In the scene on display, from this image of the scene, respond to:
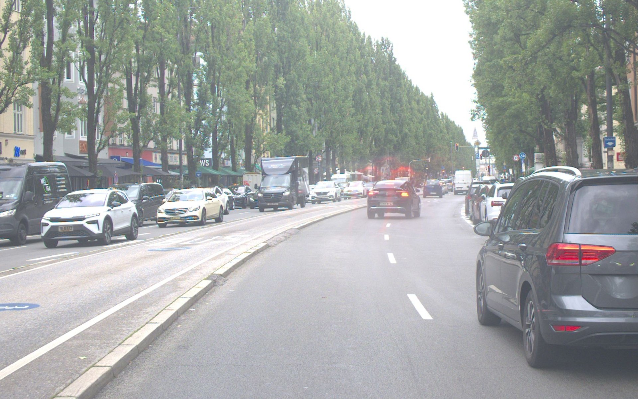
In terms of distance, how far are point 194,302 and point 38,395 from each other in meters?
5.79

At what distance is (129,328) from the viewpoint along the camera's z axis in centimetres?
1130

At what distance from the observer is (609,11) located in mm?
34175

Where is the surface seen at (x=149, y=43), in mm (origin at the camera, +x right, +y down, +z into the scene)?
(-10838, -9803, 73778)

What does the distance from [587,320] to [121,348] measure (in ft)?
13.2

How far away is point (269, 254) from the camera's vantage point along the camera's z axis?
77.7 ft

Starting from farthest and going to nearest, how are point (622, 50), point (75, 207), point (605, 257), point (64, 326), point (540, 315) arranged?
point (622, 50) → point (75, 207) → point (64, 326) → point (540, 315) → point (605, 257)

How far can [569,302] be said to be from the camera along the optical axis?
8.36 m

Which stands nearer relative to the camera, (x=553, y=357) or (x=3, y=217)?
(x=553, y=357)

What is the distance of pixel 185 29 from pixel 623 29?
49.6 meters

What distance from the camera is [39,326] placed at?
1155 centimetres

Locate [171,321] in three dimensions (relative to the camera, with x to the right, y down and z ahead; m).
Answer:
(-1.50, 1.29, 11.73)

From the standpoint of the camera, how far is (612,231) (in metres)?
8.29

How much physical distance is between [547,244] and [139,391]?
3346mm

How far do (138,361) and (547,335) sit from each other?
331 cm

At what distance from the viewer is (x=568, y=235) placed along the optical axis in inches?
336

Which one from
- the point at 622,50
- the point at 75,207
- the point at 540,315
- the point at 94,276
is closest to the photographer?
the point at 540,315

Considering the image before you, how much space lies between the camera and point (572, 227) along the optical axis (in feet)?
27.8

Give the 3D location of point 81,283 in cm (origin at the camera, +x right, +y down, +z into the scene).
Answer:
(-348, 129, 1684)

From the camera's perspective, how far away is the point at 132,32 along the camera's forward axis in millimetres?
72992

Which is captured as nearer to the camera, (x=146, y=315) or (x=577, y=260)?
(x=577, y=260)

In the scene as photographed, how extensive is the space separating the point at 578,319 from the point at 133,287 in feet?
28.8
